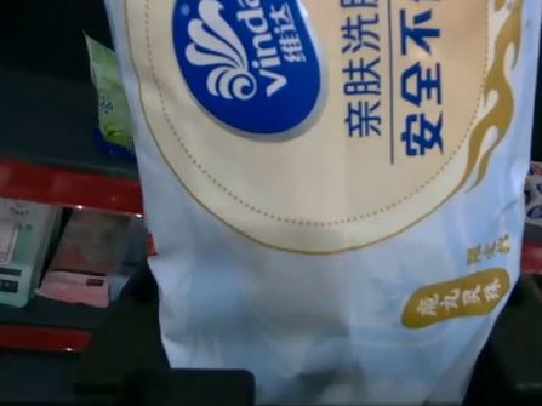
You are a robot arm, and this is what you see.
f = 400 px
Would you say the point at column 83, row 240 is behind the point at column 118, row 203, depth-wise, from the camera's view?
yes
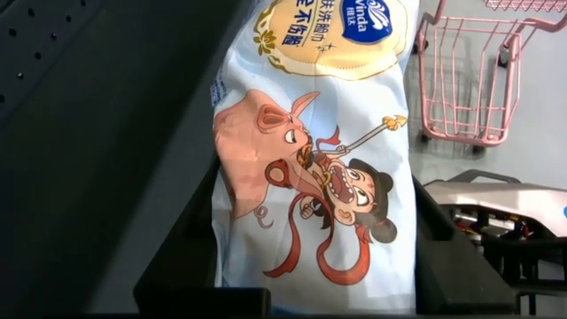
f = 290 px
Would you say the point at column 124, row 213 is behind the pink cart at column 469, row 71, depth-wise, from the camera's view?
no
